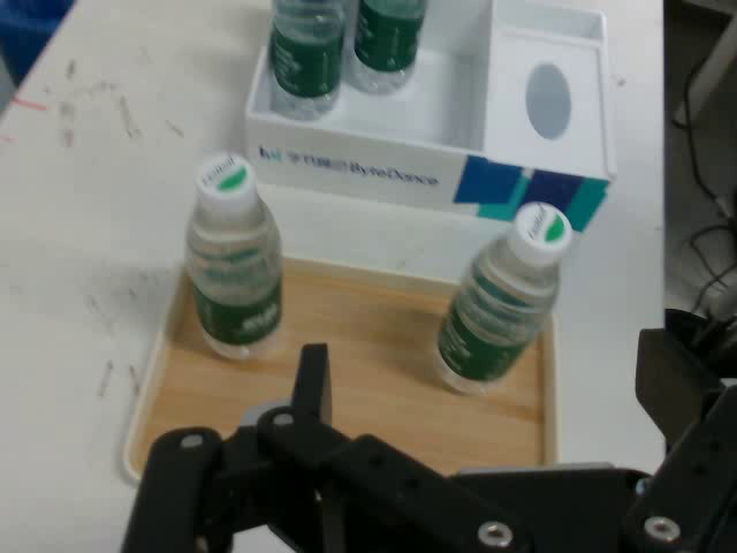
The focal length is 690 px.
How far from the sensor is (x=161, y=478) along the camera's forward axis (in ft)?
0.39

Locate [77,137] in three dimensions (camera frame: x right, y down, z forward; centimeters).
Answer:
(-25.6, -12.1, 61.8)

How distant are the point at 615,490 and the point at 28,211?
1.866 ft

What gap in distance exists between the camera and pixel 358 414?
0.52 metres

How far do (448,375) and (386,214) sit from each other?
168 millimetres

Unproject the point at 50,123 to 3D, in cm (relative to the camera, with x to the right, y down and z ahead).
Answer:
(-28.2, -13.4, 62.2)

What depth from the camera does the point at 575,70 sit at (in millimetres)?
617

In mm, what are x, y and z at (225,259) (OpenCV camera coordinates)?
(-84, -9, 405)

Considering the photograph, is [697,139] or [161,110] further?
[697,139]

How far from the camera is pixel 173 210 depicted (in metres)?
0.59

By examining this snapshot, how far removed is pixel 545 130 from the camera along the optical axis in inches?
22.72

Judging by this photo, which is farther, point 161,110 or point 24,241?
point 161,110

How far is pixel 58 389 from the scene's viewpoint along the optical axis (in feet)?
1.66

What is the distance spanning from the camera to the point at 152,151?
619mm

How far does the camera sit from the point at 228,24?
27.85 inches

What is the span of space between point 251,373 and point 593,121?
0.35 m

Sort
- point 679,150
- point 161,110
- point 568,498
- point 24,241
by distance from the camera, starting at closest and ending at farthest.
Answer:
point 568,498, point 24,241, point 161,110, point 679,150

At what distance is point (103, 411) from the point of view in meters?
0.50

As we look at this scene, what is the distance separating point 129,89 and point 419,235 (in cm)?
30.3

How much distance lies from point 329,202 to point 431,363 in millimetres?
173

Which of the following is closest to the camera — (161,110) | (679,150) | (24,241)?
(24,241)

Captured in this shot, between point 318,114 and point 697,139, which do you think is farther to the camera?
point 697,139

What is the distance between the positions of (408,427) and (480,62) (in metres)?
0.35
